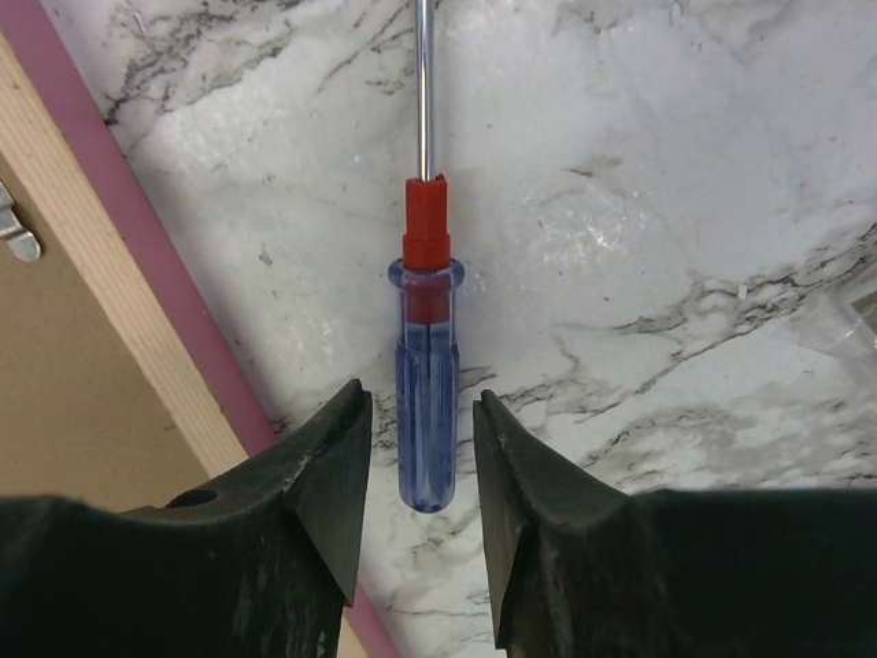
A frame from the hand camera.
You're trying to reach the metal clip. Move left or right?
Left
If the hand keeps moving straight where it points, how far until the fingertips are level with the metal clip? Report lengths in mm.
Approximately 27 mm
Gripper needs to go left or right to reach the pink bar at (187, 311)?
Left
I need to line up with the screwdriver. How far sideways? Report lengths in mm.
Right 2 mm
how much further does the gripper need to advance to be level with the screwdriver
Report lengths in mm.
Approximately 16 mm
